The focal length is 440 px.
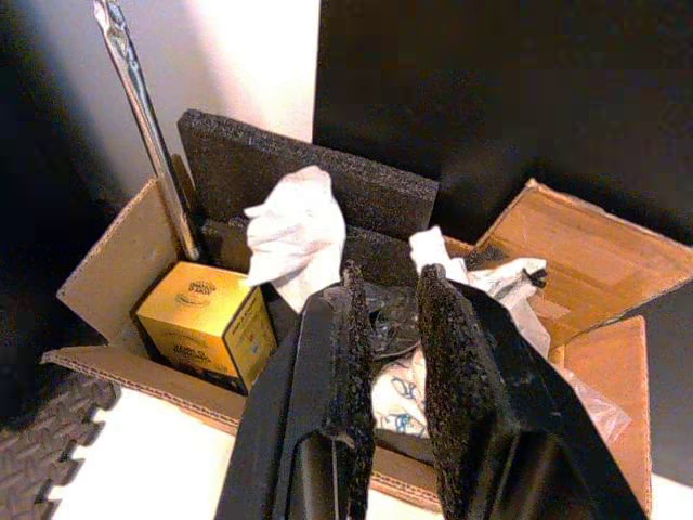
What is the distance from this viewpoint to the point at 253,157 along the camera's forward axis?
38.8 cm

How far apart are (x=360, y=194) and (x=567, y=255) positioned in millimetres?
180

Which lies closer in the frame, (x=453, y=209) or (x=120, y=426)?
(x=453, y=209)

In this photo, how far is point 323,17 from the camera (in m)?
0.299

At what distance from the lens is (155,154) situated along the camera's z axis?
1.323ft

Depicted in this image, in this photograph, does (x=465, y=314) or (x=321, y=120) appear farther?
(x=321, y=120)

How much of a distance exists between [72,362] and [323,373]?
390mm

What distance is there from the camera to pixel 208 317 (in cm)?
43.5

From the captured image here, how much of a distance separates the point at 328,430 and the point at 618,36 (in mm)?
283

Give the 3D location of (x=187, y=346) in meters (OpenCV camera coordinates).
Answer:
(-0.165, 0.094, 0.452)

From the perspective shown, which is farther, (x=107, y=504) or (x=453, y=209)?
(x=107, y=504)

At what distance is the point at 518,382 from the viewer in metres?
0.065

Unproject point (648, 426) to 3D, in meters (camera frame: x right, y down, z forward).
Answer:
(0.238, 0.135, 0.343)

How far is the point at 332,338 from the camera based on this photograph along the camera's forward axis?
74 millimetres

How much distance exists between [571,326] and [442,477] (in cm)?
40.5

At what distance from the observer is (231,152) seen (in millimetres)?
392

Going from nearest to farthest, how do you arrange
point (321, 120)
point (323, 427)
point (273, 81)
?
point (323, 427)
point (321, 120)
point (273, 81)

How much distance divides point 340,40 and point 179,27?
0.251 metres

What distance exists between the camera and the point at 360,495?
6.9 cm

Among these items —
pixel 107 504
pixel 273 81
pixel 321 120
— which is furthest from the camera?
pixel 107 504

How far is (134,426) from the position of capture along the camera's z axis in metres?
0.675

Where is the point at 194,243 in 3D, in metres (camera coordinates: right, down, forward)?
(-0.164, -0.013, 0.471)

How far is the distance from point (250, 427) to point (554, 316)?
0.424 metres
